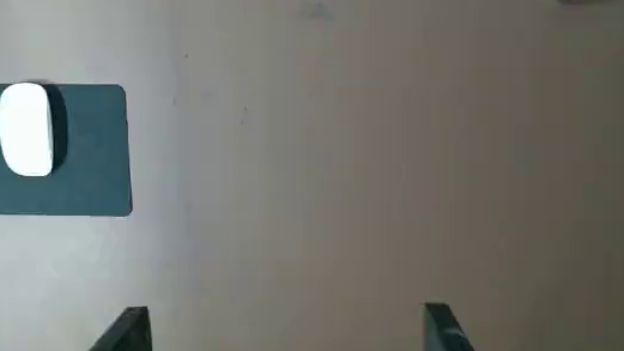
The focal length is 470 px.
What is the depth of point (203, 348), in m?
0.602
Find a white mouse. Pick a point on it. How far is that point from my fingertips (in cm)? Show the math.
Where the fingertips would meet: at (291, 308), depth ≈ 15.6 cm
White mouse: at (25, 137), depth ≈ 55.2 cm
Ahead = object depth − fingertip depth = 55.2 − 15.6 = 39.6 cm
Right of the fingertips ≈ -34.0 cm
Down from the fingertips ≈ -6.5 cm
Distance = √(ahead² + right² + down²) = √(39.6² + (-34.0)² + (-6.5)²) = 52.6 cm
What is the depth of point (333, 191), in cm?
56.8
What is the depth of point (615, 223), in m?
0.566
